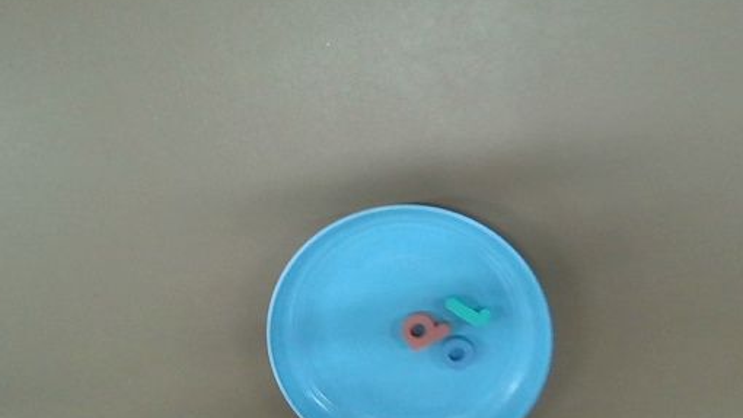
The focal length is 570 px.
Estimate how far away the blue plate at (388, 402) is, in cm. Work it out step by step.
True span ≈ 19.6 cm
Edges: (267, 336), (551, 336)
Apparent span = 551 − 267 = 284 px
Distance = focal length × true span / apparent span = 570 × 19.6 / 284 = 39.3 cm
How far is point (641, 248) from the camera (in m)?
0.384
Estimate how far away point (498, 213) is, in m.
0.383
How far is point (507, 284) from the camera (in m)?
0.386
